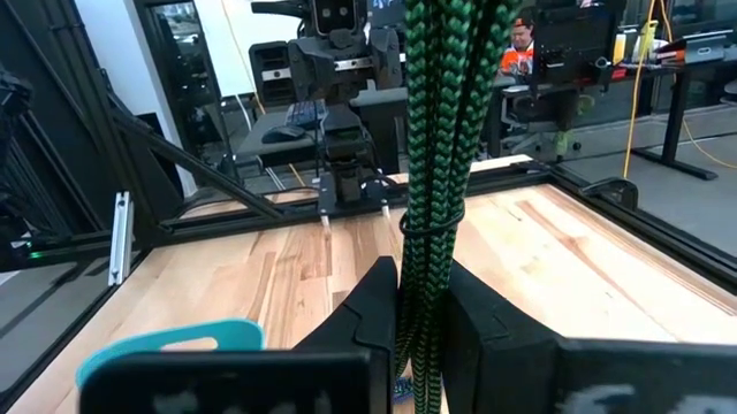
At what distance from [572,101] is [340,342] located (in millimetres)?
3046

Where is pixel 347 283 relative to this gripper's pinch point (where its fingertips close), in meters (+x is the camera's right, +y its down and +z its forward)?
(-0.047, 0.080, 0.365)

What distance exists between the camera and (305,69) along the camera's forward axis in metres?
0.38

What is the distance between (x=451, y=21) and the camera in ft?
0.20

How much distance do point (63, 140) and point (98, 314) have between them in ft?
7.91

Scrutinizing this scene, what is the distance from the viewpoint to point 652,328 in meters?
0.35

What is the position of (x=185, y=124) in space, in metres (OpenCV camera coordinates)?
(-1.738, -0.746, 3.375)

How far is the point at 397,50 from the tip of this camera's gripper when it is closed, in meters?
0.33

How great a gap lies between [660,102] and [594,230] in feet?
13.15

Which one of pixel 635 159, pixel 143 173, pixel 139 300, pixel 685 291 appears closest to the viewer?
pixel 685 291

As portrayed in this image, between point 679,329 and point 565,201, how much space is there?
0.29 metres

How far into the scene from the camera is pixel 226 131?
310.1 cm

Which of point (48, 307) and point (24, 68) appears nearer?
point (48, 307)

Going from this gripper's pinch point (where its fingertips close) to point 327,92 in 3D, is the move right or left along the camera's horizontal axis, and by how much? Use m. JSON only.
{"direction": "left", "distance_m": 0.062}

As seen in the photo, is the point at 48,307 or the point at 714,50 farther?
the point at 714,50

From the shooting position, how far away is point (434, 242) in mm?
80

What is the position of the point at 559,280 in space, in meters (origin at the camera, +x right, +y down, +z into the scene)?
(0.211, 0.085, 0.427)

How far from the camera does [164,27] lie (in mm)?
3070

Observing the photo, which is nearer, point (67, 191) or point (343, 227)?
point (343, 227)

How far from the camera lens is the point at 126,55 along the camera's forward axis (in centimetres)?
284.5

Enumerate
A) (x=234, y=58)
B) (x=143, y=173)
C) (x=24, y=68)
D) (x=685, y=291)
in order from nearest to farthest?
1. (x=685, y=291)
2. (x=143, y=173)
3. (x=24, y=68)
4. (x=234, y=58)

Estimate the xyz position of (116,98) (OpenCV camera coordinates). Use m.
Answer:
(-0.399, -0.166, 0.565)

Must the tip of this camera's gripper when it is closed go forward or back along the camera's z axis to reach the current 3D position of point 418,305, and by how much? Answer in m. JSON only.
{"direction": "back", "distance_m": 0.023}

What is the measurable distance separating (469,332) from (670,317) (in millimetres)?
403

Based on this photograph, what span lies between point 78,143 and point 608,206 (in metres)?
2.92

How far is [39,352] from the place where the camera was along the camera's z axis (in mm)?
423

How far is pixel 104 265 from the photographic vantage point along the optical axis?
1.976 feet
